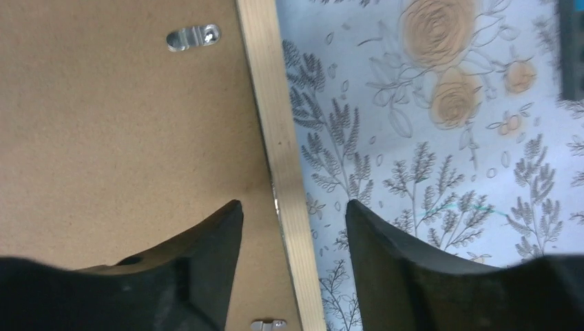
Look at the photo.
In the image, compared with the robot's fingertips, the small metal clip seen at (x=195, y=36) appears higher.
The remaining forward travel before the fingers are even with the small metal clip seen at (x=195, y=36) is 47 mm.
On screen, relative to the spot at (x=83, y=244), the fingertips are higher.
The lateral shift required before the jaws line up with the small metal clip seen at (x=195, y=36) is 43 mm left.
